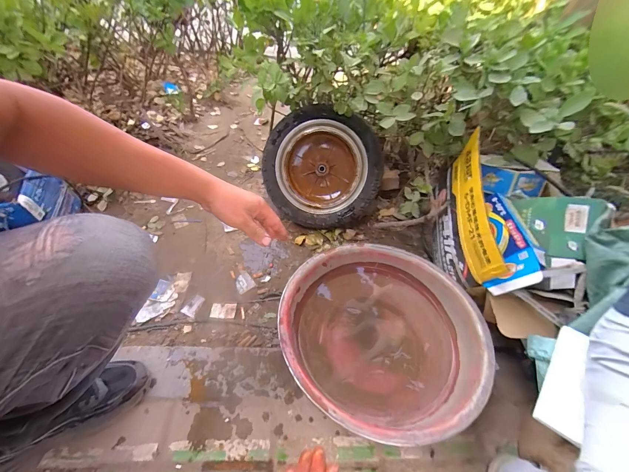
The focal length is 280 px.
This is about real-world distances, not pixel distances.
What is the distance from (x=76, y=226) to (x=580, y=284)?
0.754 meters

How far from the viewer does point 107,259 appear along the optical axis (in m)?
0.270

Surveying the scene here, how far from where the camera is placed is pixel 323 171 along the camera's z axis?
876 mm

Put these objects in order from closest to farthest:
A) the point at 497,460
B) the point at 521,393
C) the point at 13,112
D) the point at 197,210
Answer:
the point at 13,112, the point at 497,460, the point at 521,393, the point at 197,210

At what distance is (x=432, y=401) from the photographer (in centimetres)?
53.3

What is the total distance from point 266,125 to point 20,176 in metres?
0.866

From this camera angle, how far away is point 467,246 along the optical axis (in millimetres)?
578

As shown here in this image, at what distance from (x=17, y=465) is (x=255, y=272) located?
52.2 centimetres

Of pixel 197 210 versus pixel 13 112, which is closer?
pixel 13 112

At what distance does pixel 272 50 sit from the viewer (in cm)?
97.8

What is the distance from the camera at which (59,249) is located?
0.259 meters

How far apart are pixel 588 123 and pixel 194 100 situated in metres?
1.432

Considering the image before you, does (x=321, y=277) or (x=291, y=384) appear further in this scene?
(x=321, y=277)

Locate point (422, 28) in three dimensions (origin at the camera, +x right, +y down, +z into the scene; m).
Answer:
(0.288, -0.554, 0.757)

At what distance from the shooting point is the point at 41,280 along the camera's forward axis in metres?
0.250

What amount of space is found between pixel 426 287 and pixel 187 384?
1.854 ft

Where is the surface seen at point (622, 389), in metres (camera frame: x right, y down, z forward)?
(0.282, 0.141, 0.260)

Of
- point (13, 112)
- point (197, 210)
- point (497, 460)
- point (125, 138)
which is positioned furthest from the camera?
point (197, 210)

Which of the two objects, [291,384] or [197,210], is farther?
[197,210]

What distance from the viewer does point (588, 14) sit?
76.8 centimetres

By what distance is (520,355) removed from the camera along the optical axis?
2.134 feet

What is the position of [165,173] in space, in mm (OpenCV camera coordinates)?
(-202, -85, 384)

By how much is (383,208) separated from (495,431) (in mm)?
616
